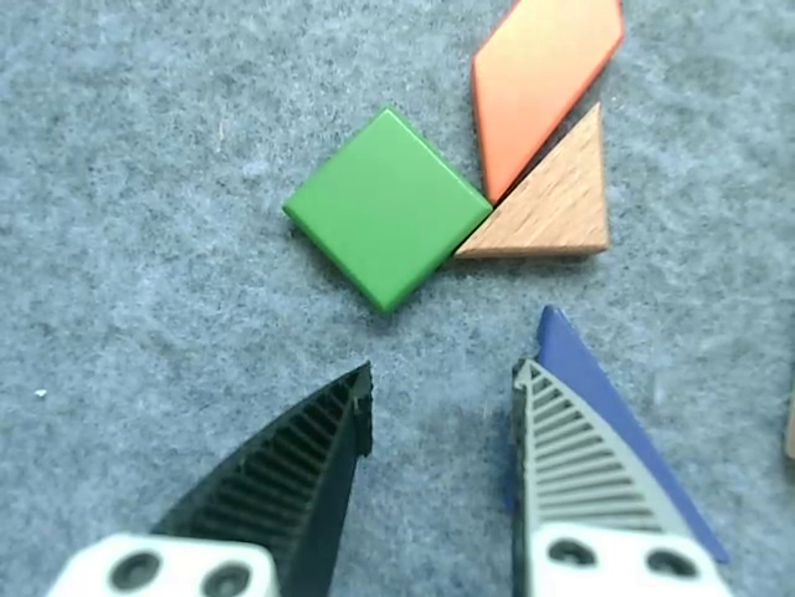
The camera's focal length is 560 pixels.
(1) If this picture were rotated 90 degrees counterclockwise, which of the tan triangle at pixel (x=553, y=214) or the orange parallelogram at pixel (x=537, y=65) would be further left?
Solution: the orange parallelogram
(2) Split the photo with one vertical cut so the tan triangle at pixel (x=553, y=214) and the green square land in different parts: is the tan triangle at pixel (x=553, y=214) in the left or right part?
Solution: right
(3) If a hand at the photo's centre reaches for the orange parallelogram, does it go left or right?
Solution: right
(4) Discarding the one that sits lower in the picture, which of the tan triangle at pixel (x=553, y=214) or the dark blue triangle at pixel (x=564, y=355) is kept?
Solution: the tan triangle
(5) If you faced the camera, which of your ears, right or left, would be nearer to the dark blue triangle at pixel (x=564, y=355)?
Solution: left
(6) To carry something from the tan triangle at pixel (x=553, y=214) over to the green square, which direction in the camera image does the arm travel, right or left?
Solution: left
